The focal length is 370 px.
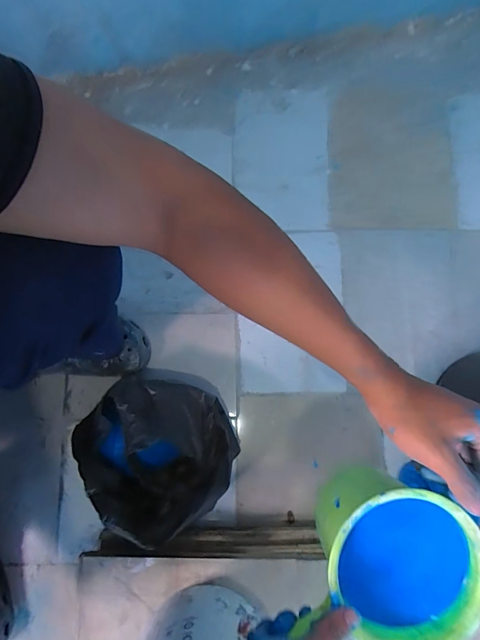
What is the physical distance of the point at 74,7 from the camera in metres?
0.569

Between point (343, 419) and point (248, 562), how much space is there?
261mm

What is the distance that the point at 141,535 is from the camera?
1.505ft

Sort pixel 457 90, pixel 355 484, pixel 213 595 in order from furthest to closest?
pixel 457 90 → pixel 213 595 → pixel 355 484

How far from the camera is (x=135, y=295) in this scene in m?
0.650

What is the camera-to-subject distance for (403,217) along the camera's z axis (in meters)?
0.676

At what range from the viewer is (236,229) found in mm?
272

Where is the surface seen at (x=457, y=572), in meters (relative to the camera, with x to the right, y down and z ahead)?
(0.188, 0.219, 0.321)

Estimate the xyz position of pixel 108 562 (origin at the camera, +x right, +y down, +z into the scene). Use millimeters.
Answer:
(-183, 338, 516)

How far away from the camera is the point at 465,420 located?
30.2 centimetres

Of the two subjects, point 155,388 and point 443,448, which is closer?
point 443,448

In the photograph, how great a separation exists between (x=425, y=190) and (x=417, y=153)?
0.224ft

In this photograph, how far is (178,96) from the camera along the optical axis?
708 millimetres

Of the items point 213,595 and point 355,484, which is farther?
point 213,595

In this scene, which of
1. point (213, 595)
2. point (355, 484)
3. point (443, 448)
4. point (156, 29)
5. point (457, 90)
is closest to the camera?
point (443, 448)

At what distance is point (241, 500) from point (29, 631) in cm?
37.9

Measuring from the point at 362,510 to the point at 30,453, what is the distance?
1.810 ft

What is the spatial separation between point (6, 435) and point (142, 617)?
348 mm

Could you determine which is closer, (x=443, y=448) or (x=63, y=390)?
(x=443, y=448)

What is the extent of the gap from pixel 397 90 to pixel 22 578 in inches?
40.75

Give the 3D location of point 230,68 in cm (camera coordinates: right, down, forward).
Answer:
(-1.8, -47.5, 69.8)

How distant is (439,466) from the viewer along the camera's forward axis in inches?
11.53

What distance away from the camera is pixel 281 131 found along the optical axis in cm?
68.3
